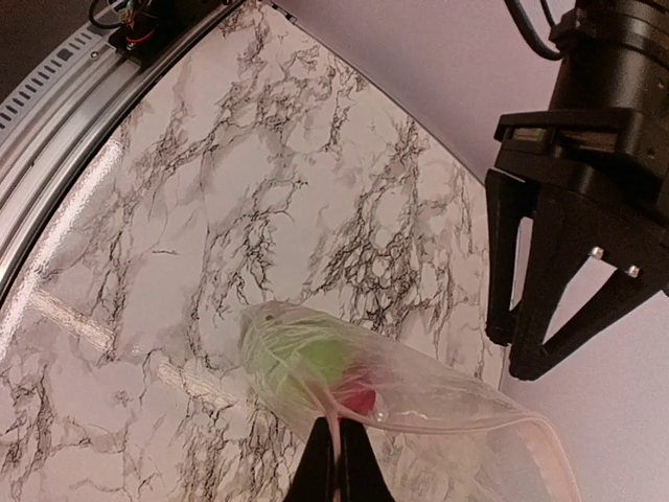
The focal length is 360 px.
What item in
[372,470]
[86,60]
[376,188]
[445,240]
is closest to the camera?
[372,470]

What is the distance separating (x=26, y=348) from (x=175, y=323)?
153mm

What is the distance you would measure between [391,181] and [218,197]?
0.873 ft

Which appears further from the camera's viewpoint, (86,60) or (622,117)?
(86,60)

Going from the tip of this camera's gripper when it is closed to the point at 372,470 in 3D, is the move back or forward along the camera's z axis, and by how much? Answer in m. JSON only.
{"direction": "back", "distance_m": 0.027}

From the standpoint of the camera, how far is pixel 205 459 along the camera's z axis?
30.6 centimetres

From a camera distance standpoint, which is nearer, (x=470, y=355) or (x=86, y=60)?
(x=86, y=60)

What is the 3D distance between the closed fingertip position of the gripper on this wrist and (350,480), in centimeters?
3.1

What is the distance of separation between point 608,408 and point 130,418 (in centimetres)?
64.3

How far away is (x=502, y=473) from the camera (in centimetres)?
47.3

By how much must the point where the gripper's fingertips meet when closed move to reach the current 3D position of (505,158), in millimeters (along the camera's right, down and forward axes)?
(72, -88, 38)

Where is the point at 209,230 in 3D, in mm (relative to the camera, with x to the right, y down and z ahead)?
(-122, -19, 366)

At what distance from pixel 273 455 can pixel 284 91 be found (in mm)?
456

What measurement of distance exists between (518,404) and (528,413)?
0.03 meters

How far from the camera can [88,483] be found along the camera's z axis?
0.24 meters

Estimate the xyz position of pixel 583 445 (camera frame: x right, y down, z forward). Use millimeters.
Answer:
(402, 306, 402)

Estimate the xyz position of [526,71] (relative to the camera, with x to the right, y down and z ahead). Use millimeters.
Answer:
(352, -310, 513)

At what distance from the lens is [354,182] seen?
19.30 inches

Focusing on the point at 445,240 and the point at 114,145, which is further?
the point at 445,240

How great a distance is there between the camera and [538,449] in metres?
0.45

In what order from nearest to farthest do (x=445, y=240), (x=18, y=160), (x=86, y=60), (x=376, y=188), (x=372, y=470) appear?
1. (x=372, y=470)
2. (x=18, y=160)
3. (x=86, y=60)
4. (x=376, y=188)
5. (x=445, y=240)

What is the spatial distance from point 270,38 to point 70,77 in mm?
292

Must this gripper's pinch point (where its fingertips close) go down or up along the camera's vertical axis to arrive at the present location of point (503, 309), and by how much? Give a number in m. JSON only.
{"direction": "up", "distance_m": 0.024}

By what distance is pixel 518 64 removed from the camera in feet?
1.67

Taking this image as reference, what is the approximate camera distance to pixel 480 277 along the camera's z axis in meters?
0.60

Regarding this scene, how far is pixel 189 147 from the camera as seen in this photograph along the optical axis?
0.37m

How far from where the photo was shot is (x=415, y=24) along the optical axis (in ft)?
1.71
